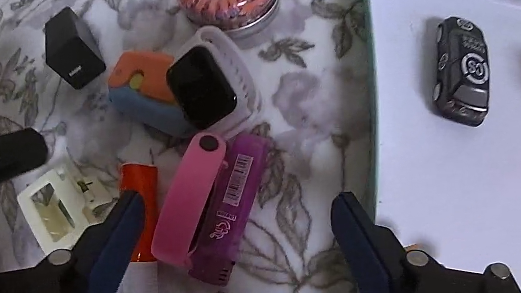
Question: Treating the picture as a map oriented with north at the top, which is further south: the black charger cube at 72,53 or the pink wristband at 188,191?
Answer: The pink wristband

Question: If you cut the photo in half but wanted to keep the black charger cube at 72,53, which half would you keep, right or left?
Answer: Left

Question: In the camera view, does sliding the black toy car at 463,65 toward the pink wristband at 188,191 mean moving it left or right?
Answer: Left

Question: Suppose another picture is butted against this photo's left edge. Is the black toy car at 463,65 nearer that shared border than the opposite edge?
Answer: No

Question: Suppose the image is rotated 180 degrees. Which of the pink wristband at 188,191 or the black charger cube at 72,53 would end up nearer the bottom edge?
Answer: The black charger cube

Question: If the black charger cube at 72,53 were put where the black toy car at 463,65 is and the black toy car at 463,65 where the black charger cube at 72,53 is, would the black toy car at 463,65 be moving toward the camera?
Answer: No

